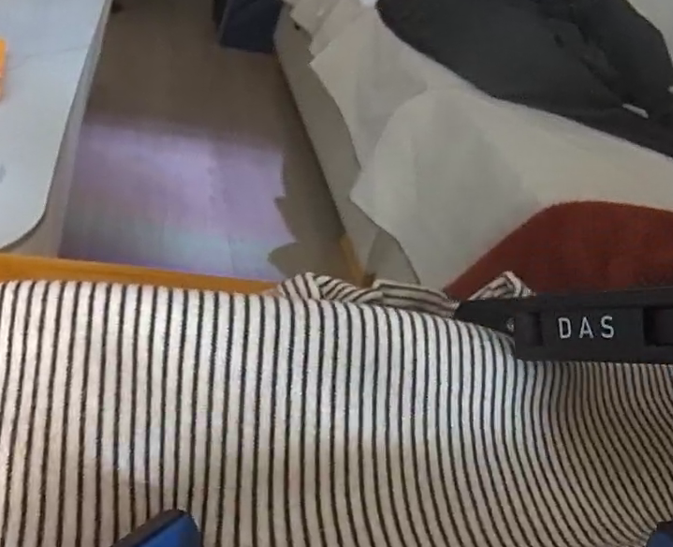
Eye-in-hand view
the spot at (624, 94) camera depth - 100.2cm.
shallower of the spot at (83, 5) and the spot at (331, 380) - The spot at (331, 380).
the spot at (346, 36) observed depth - 129.6cm.
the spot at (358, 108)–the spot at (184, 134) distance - 54.9cm.
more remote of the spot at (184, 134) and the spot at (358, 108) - The spot at (184, 134).
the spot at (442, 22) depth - 108.2cm.
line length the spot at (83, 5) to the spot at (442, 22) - 55.7cm.
